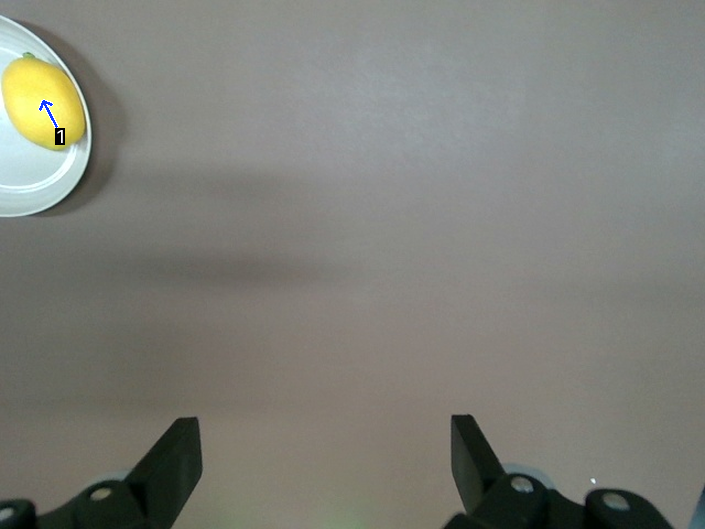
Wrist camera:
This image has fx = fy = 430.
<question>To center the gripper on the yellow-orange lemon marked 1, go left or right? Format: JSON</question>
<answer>{"result": "left"}</answer>
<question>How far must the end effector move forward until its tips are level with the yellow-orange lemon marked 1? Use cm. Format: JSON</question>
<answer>{"result_cm": 26.1}</answer>
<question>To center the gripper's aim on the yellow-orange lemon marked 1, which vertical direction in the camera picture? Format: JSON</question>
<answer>{"result": "up"}</answer>
